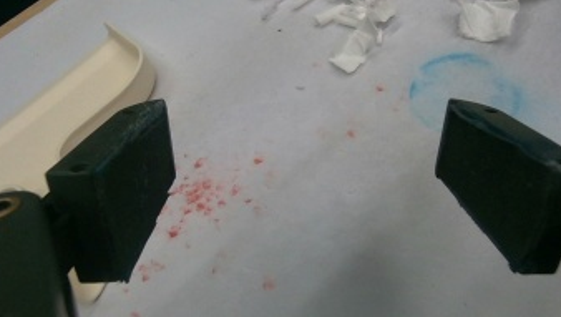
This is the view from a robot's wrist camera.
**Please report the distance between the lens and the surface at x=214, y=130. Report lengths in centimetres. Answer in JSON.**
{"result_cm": 19.5}

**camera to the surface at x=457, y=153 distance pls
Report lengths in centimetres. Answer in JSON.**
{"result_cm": 9.7}

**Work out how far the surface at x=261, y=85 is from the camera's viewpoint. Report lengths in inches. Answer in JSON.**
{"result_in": 8.0}

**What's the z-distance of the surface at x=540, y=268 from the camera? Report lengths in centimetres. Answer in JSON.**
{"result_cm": 7.6}

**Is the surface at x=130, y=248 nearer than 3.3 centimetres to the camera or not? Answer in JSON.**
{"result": false}

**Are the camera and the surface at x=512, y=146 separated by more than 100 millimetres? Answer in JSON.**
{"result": false}

